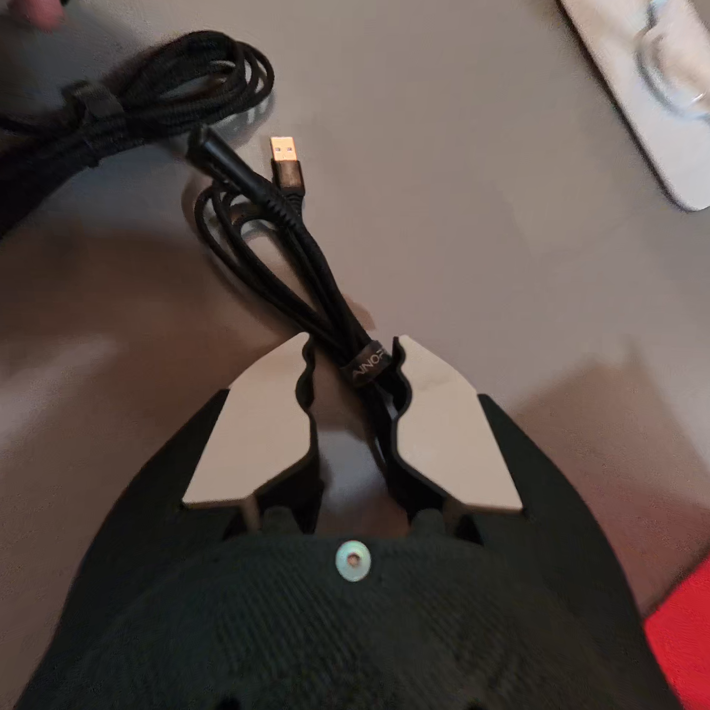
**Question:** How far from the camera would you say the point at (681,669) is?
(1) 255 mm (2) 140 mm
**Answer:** (2)

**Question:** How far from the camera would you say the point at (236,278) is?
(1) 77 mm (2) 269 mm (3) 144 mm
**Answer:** (3)

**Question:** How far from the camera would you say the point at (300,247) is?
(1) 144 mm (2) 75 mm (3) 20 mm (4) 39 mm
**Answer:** (1)

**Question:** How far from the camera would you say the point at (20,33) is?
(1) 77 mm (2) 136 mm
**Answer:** (2)

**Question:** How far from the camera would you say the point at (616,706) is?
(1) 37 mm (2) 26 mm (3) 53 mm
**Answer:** (1)

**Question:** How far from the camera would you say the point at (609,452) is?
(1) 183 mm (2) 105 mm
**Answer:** (1)

